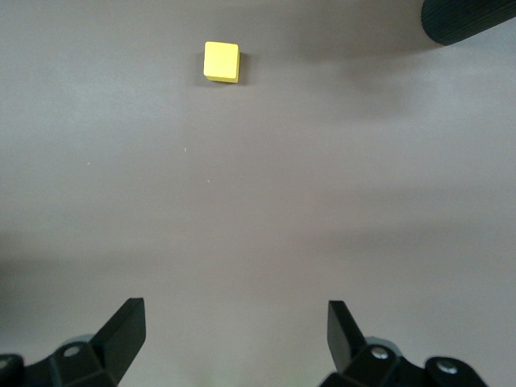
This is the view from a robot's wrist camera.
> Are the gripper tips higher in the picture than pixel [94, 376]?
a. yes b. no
a
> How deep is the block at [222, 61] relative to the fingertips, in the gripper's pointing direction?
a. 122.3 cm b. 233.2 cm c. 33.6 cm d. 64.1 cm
c
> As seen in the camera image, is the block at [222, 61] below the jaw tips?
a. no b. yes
a
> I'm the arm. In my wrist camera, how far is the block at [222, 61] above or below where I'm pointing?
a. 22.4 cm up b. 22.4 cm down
a
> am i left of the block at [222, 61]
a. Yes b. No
b
